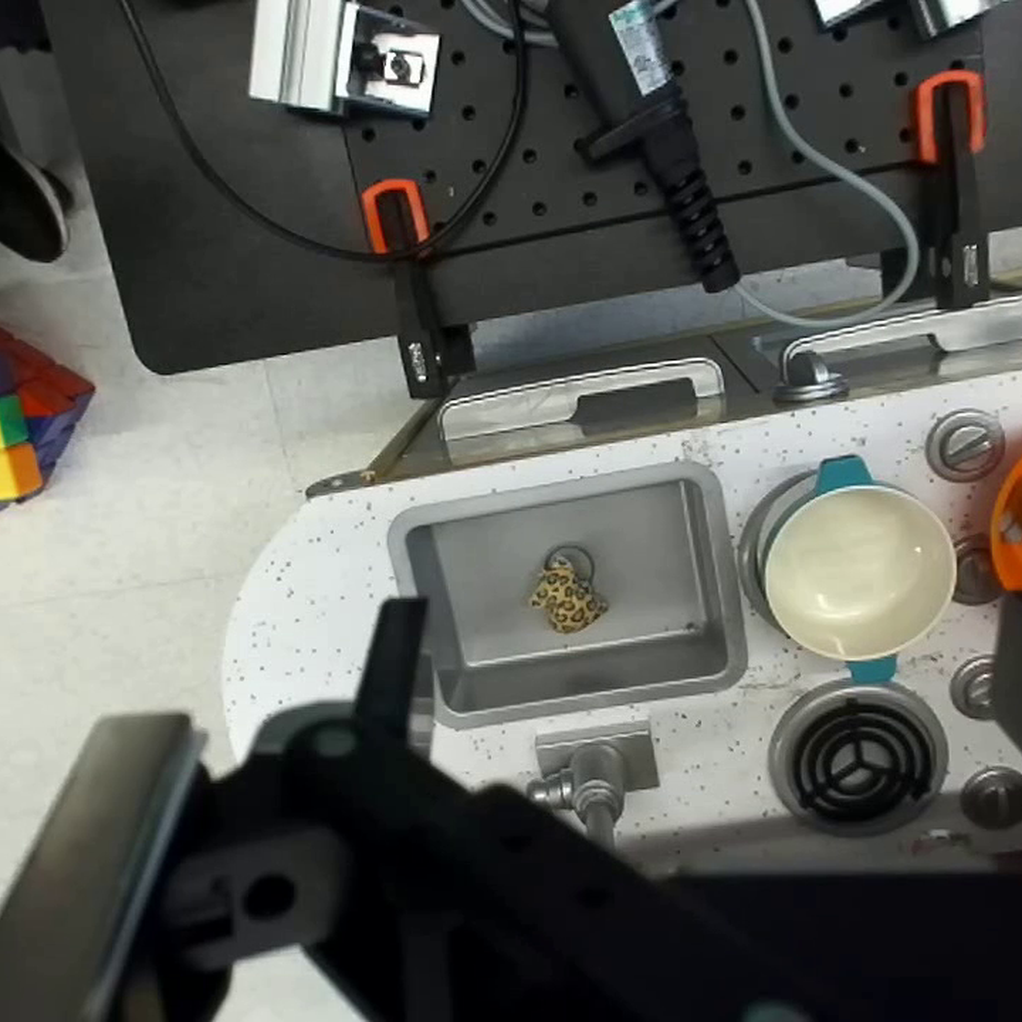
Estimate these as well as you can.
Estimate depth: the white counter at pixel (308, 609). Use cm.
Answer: I'd estimate 85.7 centimetres.
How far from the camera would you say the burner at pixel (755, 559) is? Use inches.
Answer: Roughly 30.3 inches from the viewpoint.
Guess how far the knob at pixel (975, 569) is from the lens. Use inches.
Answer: Depth: 29.4 inches.
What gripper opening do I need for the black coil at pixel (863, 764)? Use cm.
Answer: Best guess: 10.7 centimetres.
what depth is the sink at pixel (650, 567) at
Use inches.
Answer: Approximately 34.2 inches.
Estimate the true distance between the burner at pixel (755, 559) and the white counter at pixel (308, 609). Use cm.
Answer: approx 36.4 centimetres
